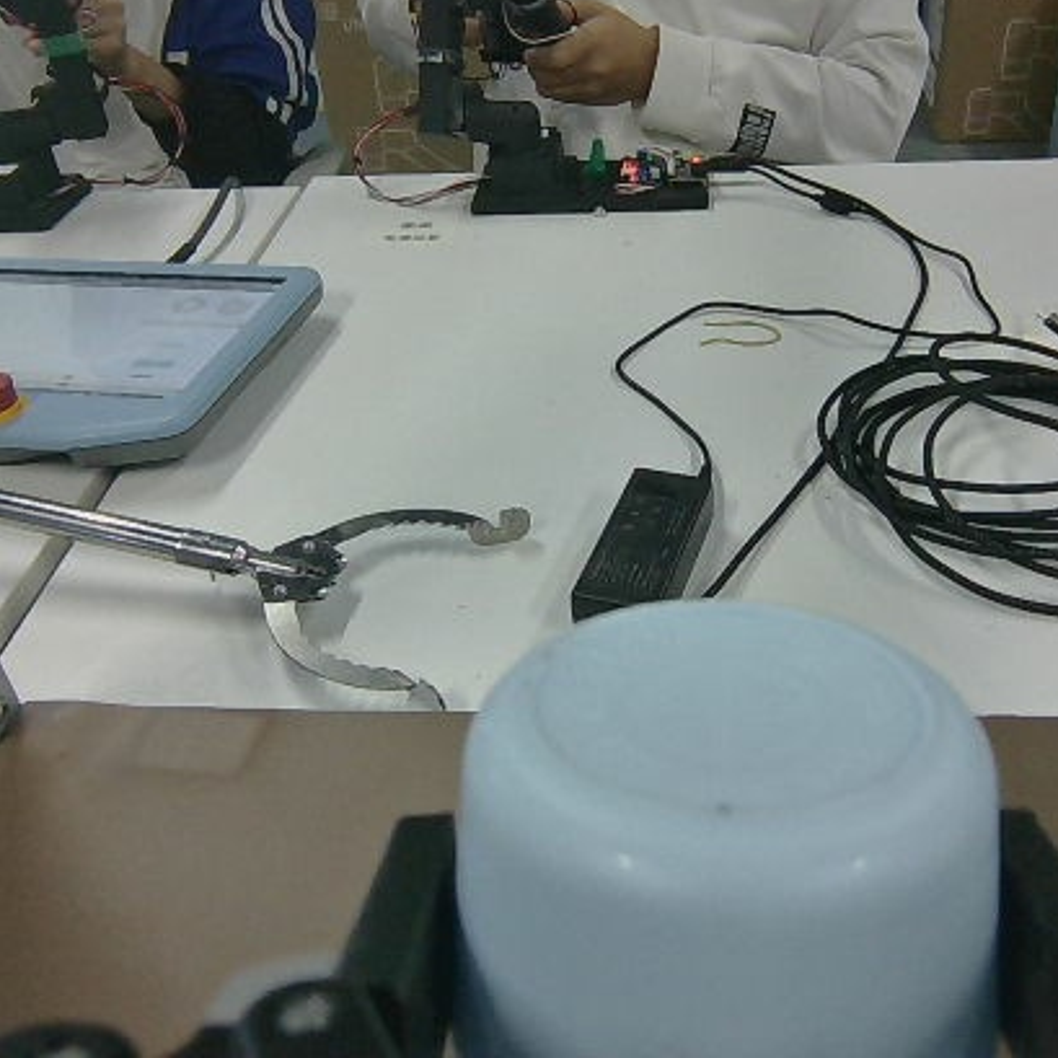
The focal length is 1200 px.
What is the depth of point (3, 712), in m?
0.454
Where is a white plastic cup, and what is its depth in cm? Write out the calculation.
Position in the image: (730, 810)
Edges: (459, 830), (997, 830)
Size in the image = 997 - 459 = 538 px
Real size ≈ 5.7 cm
Depth = focal length × real size / size in the image = 1200 × 5.7 / 538 = 12.7 cm
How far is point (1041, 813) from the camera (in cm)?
41.1
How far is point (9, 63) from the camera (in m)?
1.283
